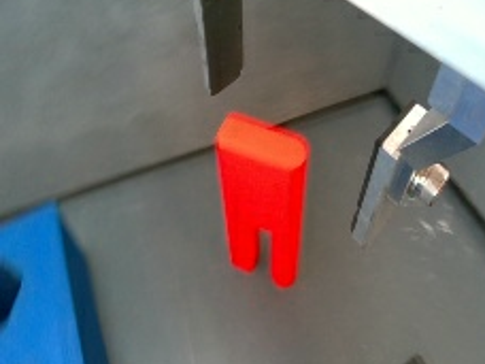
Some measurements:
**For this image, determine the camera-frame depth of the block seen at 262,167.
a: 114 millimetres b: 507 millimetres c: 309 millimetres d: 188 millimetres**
d: 188 millimetres

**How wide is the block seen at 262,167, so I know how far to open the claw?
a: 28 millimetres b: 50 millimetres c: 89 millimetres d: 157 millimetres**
b: 50 millimetres

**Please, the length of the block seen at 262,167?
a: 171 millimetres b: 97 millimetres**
b: 97 millimetres

